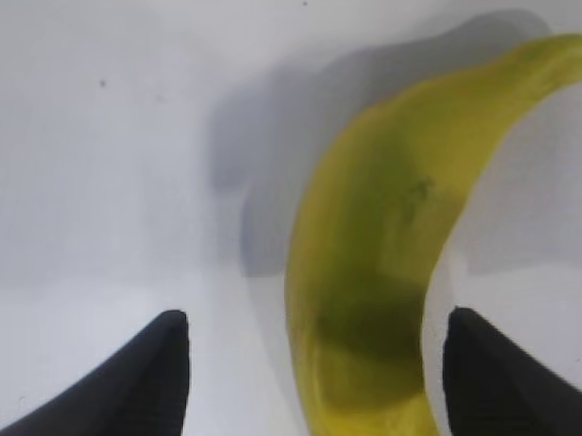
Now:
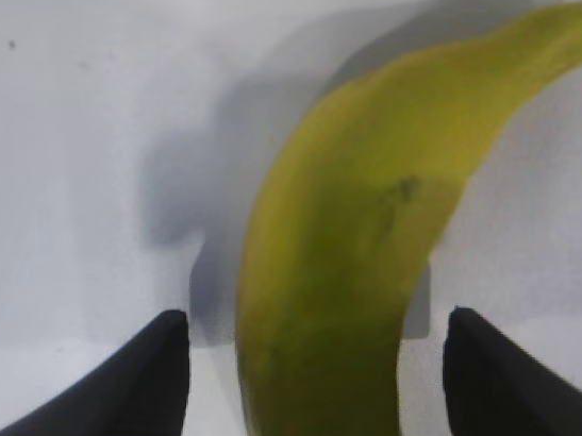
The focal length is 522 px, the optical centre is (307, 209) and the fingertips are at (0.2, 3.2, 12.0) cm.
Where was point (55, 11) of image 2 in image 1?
[137, 55]
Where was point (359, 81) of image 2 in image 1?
[383, 105]
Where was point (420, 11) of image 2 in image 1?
[433, 45]
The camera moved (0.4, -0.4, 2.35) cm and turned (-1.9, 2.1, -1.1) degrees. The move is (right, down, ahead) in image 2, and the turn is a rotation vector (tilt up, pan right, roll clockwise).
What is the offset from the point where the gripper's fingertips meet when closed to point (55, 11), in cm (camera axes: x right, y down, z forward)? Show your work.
Same point in image 1: (137, 55)
Lens distortion: small
Corrected for the turn = (137, 55) rotated by (1.9, -2.1, 1.1) degrees = (117, 30)
Disparity in x = 117 - 55 = 62 px
Pixels from centre = 117 - 307 = -190 px
Depth = (focal length * move right - pixels from centre * move ahead) / disparity = (522 * 0.4 - (-190) * 2.35) / 62 = (208.8 - (-446.5)) / 62 = 655.3 / 62 = 10.6 cm
Right of the camera = (x - centre x) * depth / focal length = (55 - 307) * 10.6 / 522 = -5.1 cm
Down from the camera = (y - centre y) * depth / focal length = (11 - 209) * 10.6 / 522 = -4.0 cm
From the fingertips = (right, down, depth) - fingertips = (-5.1, -4.0, 10.6) - (0.2, 3.2, 12.0) = (-5.3, -7.2, -1.4) cm
Is that point where the fingertips would close? no
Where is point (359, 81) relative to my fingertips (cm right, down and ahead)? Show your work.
Same point in image 1: (383, 105)
Lens distortion: small
Corrected for the turn = (383, 105) rotated by (1.9, -2.1, 1.1) degrees = (366, 89)
Disparity in y = 89 - 81 = 8 px, too small to triangulate
Estimated depth ≈ 10.1 cm
Right of the camera = (x - centre x) * depth / focal length = (359 - 307) * 10.1 / 522 = 1.0 cm
Down from the camera = (y - centre y) * depth / focal length = (81 - 209) * 10.1 / 522 = -2.5 cm
From the fingertips = (right, down, depth) - fingertips = (1.0, -2.5, 10.1) - (0.2, 3.2, 12.0) = (0.8, -5.7, -1.9) cm
Is that point where the fingertips would close? no
